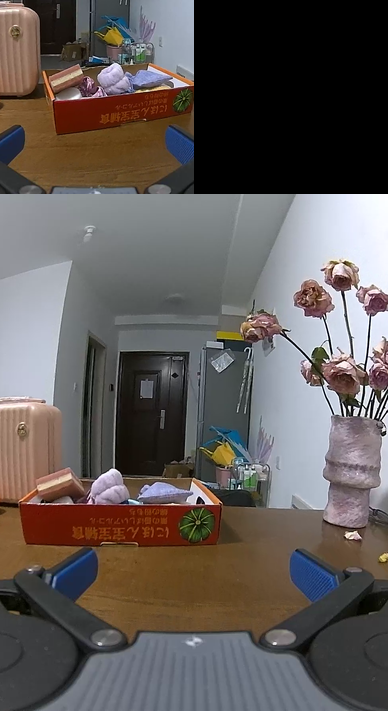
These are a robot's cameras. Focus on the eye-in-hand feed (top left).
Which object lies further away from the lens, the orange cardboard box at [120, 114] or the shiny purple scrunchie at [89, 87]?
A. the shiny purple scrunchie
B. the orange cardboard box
A
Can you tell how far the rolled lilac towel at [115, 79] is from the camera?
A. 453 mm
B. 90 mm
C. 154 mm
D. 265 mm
A
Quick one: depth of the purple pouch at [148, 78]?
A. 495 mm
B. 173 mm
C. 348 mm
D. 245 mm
A
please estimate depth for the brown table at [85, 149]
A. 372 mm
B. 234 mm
A
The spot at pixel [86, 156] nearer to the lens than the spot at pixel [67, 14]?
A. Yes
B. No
A
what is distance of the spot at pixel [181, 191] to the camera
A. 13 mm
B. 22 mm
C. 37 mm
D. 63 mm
D
